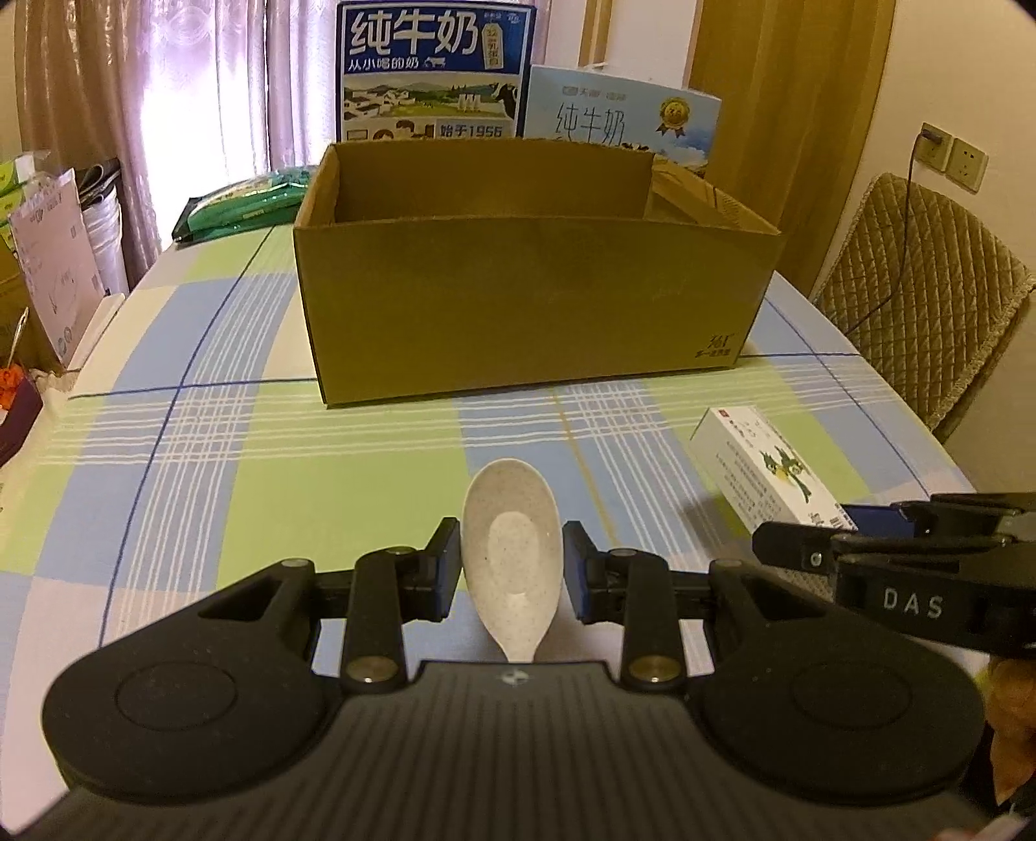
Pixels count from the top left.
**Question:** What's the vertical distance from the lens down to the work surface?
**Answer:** 225 mm

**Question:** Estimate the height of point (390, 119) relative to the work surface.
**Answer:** 126 mm

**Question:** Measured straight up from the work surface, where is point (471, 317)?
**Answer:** 63 mm

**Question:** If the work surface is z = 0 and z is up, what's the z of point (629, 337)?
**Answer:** 39 mm

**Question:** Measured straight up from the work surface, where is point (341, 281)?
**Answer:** 94 mm

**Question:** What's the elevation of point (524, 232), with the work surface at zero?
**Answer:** 119 mm

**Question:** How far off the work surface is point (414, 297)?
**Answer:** 80 mm

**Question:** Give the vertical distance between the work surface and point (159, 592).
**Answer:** 0 mm

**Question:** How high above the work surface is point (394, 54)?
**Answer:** 208 mm

